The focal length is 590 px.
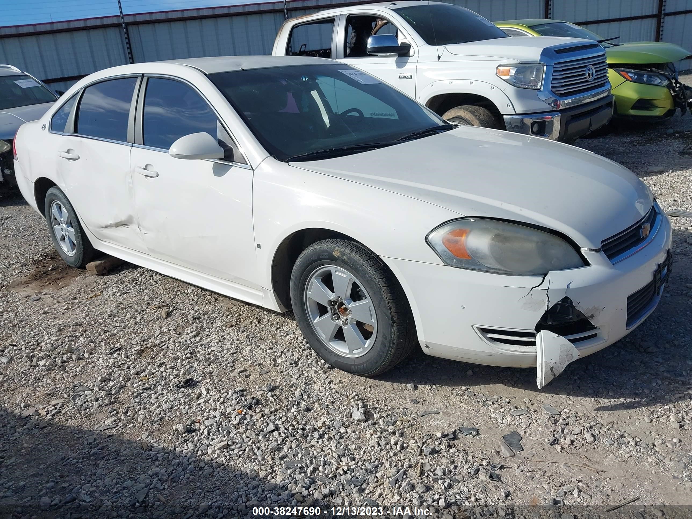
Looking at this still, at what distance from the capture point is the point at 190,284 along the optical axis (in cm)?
453

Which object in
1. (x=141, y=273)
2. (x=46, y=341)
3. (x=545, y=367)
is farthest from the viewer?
(x=141, y=273)

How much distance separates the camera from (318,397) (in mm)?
3016

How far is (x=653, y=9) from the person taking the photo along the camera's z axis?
1688cm

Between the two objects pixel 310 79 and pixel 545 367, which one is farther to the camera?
pixel 310 79

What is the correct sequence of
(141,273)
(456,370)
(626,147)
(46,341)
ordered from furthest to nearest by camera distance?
(626,147)
(141,273)
(46,341)
(456,370)

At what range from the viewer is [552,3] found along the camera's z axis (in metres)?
16.0

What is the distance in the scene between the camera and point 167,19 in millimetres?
13641

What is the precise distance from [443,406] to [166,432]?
4.41ft

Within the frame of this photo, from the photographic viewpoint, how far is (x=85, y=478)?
256cm

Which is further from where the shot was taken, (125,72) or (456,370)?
(125,72)

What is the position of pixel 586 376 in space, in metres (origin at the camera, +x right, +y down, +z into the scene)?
(1.21, 0.58, 2.97)

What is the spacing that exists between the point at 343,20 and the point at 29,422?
580 centimetres

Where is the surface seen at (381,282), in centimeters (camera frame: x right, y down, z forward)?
(16, 11, 279)

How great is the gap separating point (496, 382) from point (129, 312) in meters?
2.60

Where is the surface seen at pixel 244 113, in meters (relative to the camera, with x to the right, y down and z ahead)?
(-0.59, -0.85, 3.46)

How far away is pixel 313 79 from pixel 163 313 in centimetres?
190

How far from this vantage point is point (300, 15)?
1502 centimetres

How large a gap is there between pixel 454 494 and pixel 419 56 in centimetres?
532

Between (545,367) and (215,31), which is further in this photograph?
(215,31)

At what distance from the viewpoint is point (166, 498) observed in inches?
94.9

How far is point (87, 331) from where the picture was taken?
397 cm

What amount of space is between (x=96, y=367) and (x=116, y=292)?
45.8 inches
